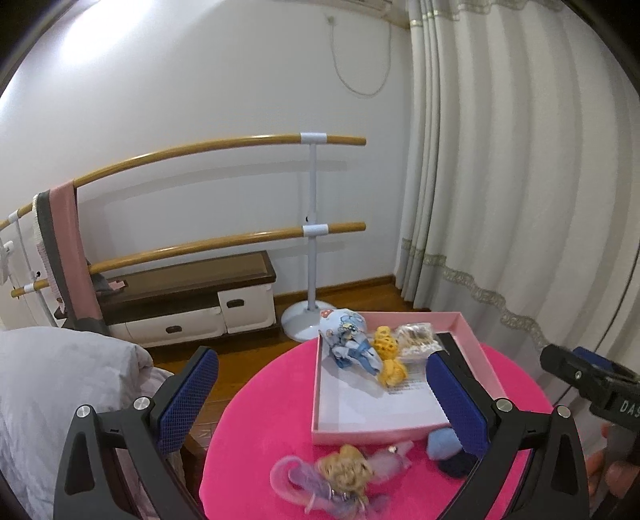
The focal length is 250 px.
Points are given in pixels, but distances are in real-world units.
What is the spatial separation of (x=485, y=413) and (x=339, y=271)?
1.782m

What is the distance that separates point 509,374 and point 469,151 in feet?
3.570

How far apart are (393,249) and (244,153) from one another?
126.7 cm

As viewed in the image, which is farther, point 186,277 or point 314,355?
point 186,277

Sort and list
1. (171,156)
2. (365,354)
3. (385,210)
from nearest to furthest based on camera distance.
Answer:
(365,354), (171,156), (385,210)

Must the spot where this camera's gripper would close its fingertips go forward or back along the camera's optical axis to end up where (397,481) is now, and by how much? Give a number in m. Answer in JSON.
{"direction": "forward", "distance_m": 0.087}

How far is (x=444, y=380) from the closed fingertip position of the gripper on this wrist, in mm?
65

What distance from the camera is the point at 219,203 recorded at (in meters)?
1.305

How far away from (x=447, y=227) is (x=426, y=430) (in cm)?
133.4

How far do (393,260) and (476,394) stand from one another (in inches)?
76.93

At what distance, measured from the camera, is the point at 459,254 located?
4.071 ft

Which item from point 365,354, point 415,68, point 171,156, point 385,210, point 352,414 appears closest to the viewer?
point 352,414

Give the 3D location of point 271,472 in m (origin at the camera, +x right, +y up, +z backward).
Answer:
(-0.062, -0.233, -0.232)

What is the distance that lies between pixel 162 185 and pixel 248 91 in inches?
27.45

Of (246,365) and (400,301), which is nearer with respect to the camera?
(246,365)

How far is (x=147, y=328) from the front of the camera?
3.757 ft

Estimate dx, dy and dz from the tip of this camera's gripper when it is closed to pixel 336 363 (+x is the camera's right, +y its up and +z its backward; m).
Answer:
(0.021, -0.107, -0.268)

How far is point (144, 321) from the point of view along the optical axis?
1122 millimetres

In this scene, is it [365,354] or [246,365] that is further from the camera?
[246,365]

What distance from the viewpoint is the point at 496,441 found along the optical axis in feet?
0.159

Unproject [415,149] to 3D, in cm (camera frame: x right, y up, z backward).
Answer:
(56.0, 77.7, -132.8)

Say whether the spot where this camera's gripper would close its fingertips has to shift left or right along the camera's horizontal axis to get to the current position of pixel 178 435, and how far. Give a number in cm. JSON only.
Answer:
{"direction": "left", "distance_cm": 5.3}

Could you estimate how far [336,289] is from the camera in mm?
1899

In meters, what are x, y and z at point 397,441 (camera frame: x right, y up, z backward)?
(0.094, -0.207, -0.262)

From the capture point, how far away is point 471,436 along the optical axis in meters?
0.065

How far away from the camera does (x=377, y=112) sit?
1301 mm

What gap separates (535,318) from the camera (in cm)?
85.9
